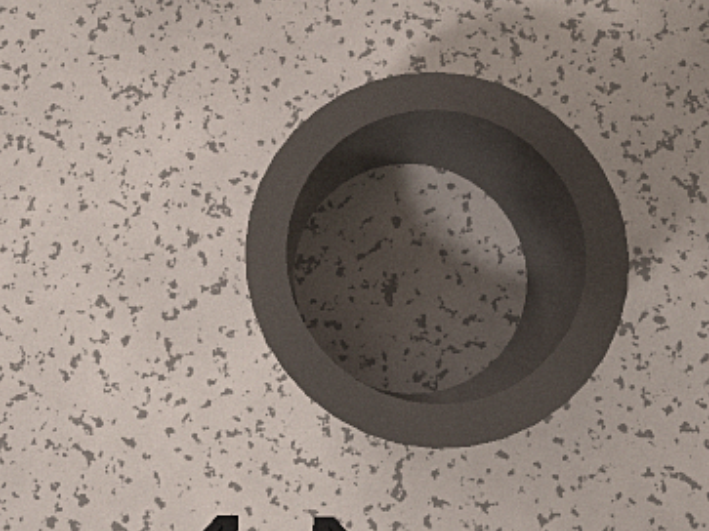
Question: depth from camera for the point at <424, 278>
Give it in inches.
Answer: about 8.5 inches

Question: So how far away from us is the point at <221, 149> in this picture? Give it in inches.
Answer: about 8.6 inches

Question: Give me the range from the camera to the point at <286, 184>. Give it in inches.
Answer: about 6.6 inches

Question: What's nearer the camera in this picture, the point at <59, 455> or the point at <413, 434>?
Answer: the point at <413, 434>

